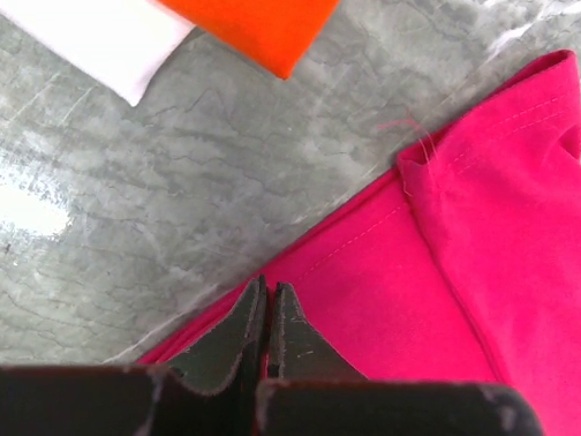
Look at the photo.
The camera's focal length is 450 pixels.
I'm trying to tell which is farther from the camera, pixel (x=470, y=426) or pixel (x=379, y=202). -> Pixel (x=379, y=202).
I'm trying to tell which is farther from the camera, pixel (x=54, y=87) or pixel (x=341, y=156). -> Pixel (x=341, y=156).
Tell me the distance between the camera and pixel (x=96, y=105). Use centimetres. A rough figure will do. -> 15 centimetres.
Find the distance between pixel (x=265, y=156) and the camera. Use centimetres. A rough figure will do. -> 17 centimetres.
What's the distance from my viewpoint to pixel (x=370, y=22)? Use centimetres. A rough figure will do. -> 17 centimetres.
Based on this photo, what's the distance between pixel (x=54, y=87) and pixel (x=265, y=156)? Use centimetres. A rough figure will do. -> 7 centimetres.
How far apart are pixel (x=341, y=156) and pixel (x=370, y=22) in real space, point to point? Use centimetres. A rough figure will do. -> 5 centimetres.
